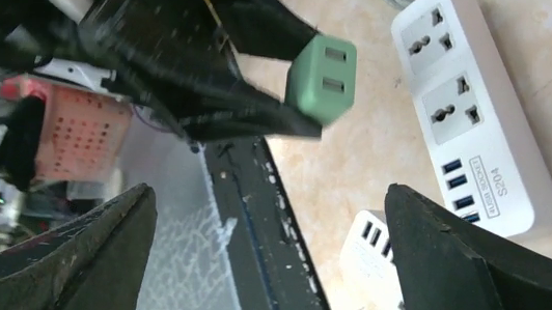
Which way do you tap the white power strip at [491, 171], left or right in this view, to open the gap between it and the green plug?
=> Right
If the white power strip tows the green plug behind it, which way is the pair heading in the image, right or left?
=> Right
